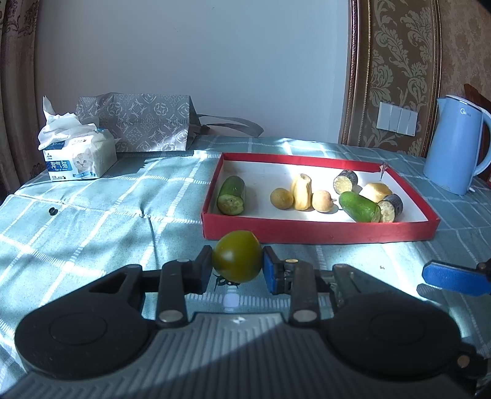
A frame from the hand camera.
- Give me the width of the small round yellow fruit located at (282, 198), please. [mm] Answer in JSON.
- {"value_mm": 30}
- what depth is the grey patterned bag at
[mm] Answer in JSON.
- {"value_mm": 444}
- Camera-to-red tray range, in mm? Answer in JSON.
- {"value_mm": 230}
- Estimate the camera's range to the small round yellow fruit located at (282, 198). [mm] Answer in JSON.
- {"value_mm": 284}
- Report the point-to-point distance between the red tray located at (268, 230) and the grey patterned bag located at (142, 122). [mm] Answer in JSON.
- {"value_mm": 372}
